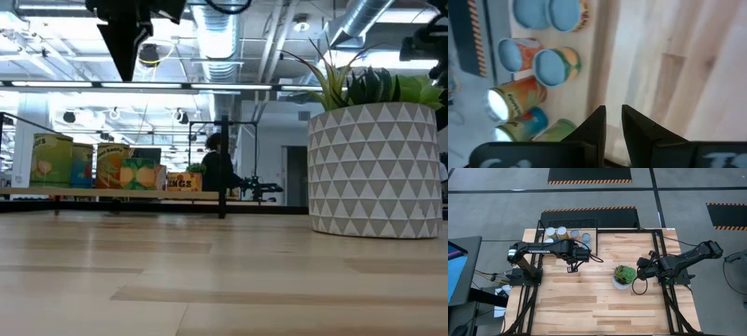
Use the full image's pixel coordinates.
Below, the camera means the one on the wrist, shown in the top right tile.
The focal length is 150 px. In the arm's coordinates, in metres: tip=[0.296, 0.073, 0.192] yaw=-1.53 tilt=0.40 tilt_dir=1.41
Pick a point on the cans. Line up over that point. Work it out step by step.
Cans: pixel (549, 67)
Spot straight below the gripper: (645, 69)
Offset right in the picture: about -0.148 m
Offset up in the picture: about 0.009 m
Picture right, in the arm's axes = (cos(yaw), sin(yaw)) = (cos(-1.53), sin(-1.53)) = (0.041, -0.999)
Picture up, in the arm's axes = (-sin(yaw), cos(yaw)) = (0.999, 0.041)
Move = offset right * picture right + offset up * picture up = -0.148 * (0.041, -0.999) + 0.009 * (0.999, 0.041) = (0.003, 0.148) m
New position = tip + move = (0.296, 0.073) + (0.003, 0.148) = (0.299, 0.221) m
Distance to move = sqrt(0.003^2 + 0.148^2) = 0.148 m
Already lined up (within 0.02 m)? 0.148 >= 0.02, so no
